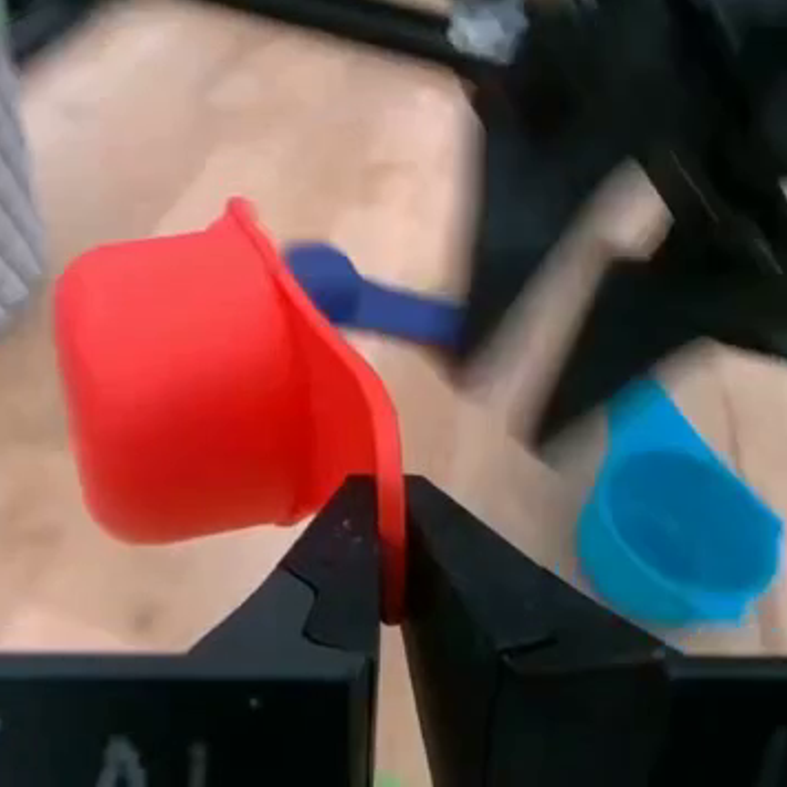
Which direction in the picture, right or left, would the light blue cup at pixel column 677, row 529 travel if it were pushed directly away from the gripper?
right
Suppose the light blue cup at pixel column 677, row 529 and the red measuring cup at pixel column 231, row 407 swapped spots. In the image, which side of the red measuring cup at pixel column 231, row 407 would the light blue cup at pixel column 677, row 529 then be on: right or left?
left
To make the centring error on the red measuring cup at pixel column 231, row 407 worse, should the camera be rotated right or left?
right
